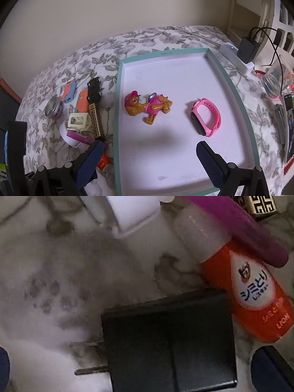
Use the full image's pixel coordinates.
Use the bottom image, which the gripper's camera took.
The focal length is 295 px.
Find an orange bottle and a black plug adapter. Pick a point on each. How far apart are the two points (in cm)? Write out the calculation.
Orange bottle: pixel (249, 289), depth ≈ 12.2 cm
Black plug adapter: pixel (170, 347), depth ≈ 10.8 cm
Difference in the image plane ≈ 4.2 cm
Depth difference = 12.2 - 10.8 = 1.4 cm
Straight-line distance = sqrt(difference in the image plane^2 + depth difference^2) = sqrt(4.2^2 + 1.4^2) = 4.4 cm
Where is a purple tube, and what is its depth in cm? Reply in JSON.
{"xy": [218, 206], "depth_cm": 10.5}
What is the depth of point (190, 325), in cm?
10.7
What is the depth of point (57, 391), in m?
0.13
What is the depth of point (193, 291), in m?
0.14
